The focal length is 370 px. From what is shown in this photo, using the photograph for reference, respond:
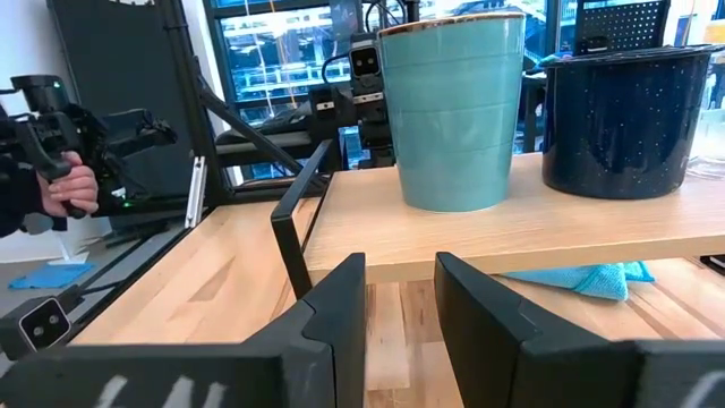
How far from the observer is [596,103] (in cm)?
22.3

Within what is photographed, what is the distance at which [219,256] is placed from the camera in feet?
1.816

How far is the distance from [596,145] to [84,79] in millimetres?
3404

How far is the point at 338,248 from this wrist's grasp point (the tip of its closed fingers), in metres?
0.114

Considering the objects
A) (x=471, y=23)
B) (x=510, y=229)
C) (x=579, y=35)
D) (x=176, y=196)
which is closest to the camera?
(x=471, y=23)

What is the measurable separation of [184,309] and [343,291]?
42.3 cm

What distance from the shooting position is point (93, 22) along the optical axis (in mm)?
2657

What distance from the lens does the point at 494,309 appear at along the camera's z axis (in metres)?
0.069

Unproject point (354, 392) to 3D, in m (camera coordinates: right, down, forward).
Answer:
(-0.004, 0.042, 0.082)

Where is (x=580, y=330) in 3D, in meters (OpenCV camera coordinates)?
(0.036, 0.021, 0.062)

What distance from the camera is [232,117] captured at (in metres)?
0.726

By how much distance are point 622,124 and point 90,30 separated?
11.470 feet

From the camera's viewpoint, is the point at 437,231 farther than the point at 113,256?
No

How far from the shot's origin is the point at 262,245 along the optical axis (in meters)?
0.578

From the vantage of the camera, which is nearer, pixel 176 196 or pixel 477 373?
pixel 477 373

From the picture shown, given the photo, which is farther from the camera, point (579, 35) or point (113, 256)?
point (113, 256)

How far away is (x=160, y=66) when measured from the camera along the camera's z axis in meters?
2.974

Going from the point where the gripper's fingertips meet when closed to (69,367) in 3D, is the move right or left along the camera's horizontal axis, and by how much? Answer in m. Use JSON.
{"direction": "left", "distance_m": 0.039}

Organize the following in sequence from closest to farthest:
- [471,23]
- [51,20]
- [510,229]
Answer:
[471,23], [510,229], [51,20]

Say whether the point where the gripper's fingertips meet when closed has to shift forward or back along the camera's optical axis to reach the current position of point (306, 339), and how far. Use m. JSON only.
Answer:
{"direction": "back", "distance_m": 0.050}

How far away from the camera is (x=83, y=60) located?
2.633 m

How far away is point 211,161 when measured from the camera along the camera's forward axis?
0.751 metres

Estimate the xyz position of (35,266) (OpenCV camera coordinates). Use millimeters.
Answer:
(-2291, 424, 2487)

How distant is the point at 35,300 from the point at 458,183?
0.440 metres

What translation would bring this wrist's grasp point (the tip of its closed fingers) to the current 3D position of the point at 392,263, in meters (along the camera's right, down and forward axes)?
(0.001, 0.013, 0.088)

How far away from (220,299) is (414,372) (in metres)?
0.256

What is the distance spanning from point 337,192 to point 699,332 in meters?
0.342
